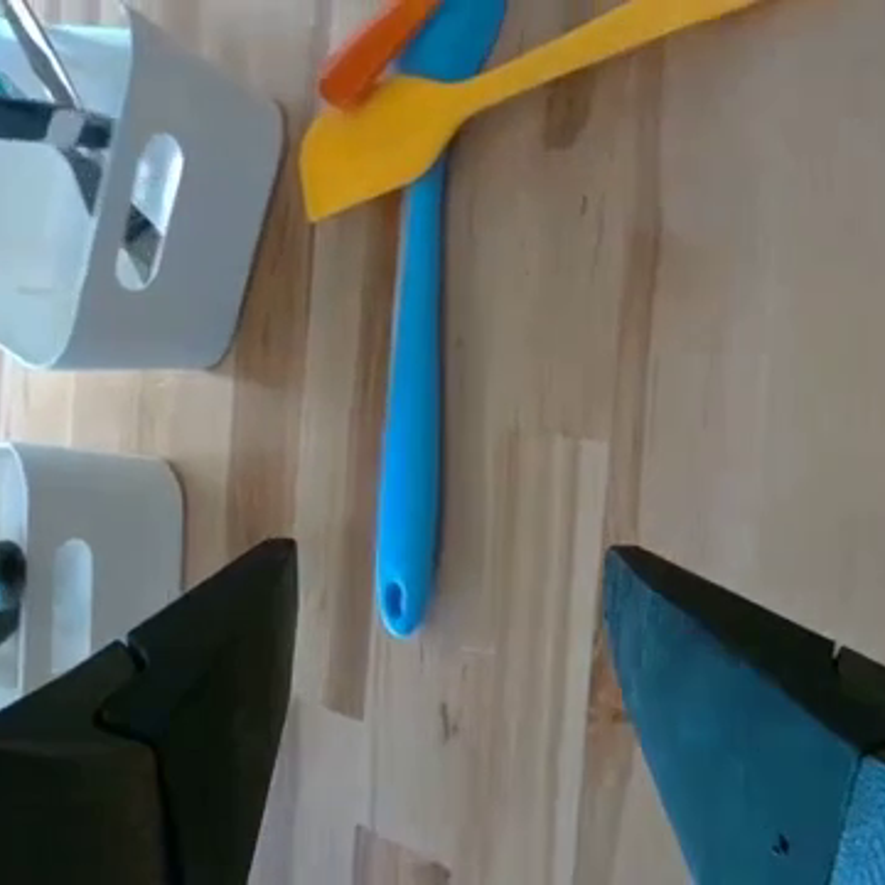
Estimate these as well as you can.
What forward advance puts the fingertips level with the orange handle?
About 20.9 centimeters, forward only.
Estimate how far the pale yellow spatula at 369,148 sits to the left or right of the gripper tips.
That's 1.1 centimeters to the left.
Which way, and how far, should the hand shift sideways to be centered on the orange handle?
Estimate: 1.7 centimeters to the left.
What's the forward offset of the pale yellow spatula at 369,148 from the fingertips along the tool axis?
20.3 centimeters forward.
